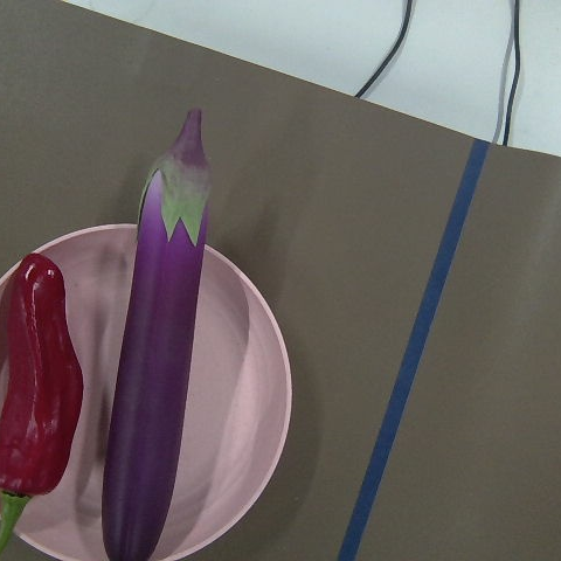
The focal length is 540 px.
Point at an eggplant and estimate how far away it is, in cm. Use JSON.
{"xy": [145, 431], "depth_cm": 29.6}
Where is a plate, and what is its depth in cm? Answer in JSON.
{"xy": [239, 403], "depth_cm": 33.6}
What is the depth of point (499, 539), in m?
0.330
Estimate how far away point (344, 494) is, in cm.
33.4
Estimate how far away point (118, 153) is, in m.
0.358
